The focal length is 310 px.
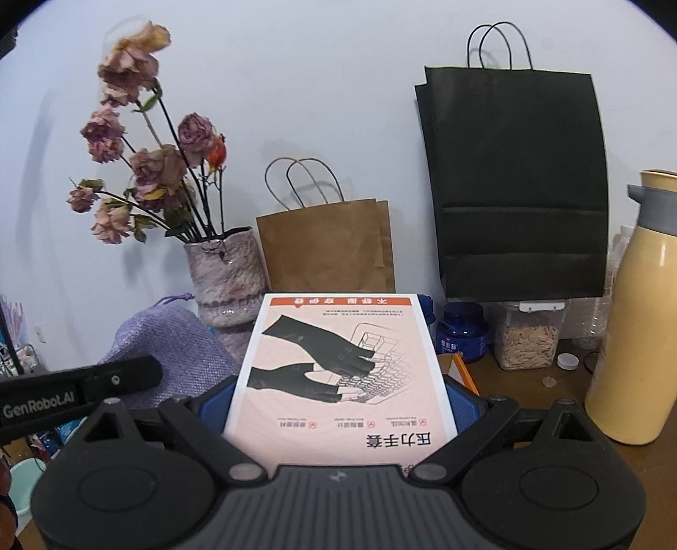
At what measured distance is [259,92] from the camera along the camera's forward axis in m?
0.455

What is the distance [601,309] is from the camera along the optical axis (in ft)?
1.485

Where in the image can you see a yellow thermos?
(639, 322)

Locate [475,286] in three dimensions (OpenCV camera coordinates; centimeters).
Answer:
(18.2, -2.6, 39.4)

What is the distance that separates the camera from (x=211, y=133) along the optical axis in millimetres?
331

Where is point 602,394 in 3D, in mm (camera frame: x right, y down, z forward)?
(323, 109, 273)

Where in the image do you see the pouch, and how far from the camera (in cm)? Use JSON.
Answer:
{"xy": [169, 339], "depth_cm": 18.4}

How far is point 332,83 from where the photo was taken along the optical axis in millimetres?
428

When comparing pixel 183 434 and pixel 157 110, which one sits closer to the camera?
pixel 183 434

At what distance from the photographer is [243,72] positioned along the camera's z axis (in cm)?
44.1

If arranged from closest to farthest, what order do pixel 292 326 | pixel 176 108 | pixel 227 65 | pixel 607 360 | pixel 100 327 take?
pixel 292 326 < pixel 607 360 < pixel 227 65 < pixel 176 108 < pixel 100 327

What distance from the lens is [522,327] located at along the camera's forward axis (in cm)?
40.7

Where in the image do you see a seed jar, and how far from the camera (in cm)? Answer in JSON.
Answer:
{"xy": [529, 334], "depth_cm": 40.9}

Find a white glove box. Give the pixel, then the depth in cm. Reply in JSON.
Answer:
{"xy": [343, 360], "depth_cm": 13.5}

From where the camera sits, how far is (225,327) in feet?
1.680

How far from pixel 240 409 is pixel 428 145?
43.6 cm

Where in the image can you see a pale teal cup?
(21,487)

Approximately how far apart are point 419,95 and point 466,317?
0.354m

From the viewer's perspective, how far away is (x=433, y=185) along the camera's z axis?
1.377 feet

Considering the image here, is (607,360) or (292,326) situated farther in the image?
(607,360)

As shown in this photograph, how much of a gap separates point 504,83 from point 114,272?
3.085ft

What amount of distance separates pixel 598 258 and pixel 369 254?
1.142ft
